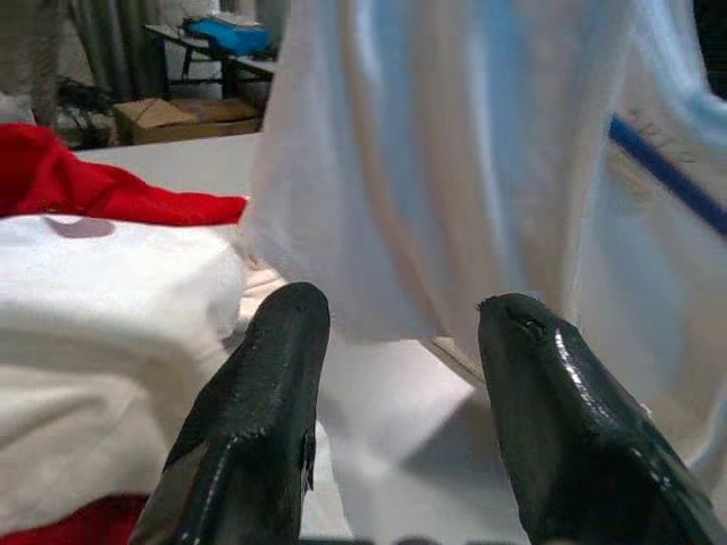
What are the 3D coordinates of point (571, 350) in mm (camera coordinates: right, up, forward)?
(31, -11, 69)

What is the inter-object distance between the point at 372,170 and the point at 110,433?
0.451 ft

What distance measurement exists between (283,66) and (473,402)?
0.234 m

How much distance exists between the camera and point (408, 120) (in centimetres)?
17.7

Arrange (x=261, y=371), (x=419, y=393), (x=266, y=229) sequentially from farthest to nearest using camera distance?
1. (x=419, y=393)
2. (x=266, y=229)
3. (x=261, y=371)

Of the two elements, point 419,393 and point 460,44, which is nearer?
point 460,44

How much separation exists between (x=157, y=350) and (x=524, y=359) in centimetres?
14.0

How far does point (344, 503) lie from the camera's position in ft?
0.772

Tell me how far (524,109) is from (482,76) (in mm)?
19

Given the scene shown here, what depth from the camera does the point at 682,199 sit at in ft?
0.571

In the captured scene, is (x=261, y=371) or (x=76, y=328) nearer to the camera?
(x=261, y=371)

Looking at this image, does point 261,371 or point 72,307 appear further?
point 72,307

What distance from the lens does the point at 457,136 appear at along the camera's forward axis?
169 millimetres

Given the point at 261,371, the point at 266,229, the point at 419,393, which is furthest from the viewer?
the point at 419,393

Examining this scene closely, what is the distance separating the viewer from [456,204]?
0.183 metres

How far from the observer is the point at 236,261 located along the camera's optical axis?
0.240 metres

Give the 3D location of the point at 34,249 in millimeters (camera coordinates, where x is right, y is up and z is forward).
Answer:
(-132, 10, 181)

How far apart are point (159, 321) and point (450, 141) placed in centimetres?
12.8

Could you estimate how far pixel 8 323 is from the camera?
0.495 ft

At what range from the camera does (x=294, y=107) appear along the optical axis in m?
0.179

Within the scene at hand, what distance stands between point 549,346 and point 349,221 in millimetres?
139

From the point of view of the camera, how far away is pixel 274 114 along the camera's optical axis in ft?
0.598

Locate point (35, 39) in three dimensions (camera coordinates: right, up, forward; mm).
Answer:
(-802, 569, 1107)
